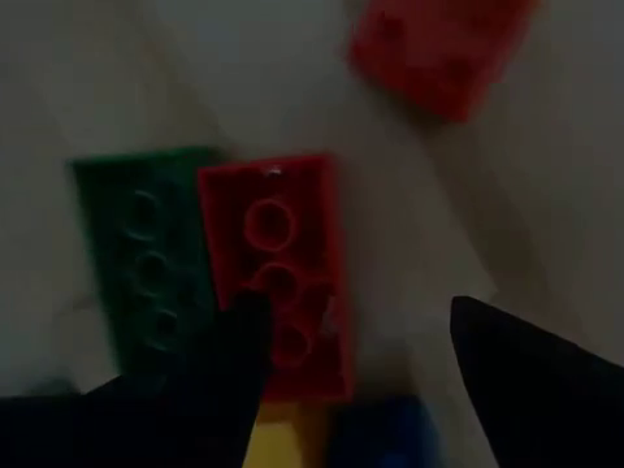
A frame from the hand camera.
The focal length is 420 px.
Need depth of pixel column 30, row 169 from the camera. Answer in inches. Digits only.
5.2
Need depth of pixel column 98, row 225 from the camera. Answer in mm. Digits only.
113
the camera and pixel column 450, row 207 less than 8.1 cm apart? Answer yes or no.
no
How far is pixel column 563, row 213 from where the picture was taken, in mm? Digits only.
107
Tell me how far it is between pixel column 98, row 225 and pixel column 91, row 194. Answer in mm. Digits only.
8
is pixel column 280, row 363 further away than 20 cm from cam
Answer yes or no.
no
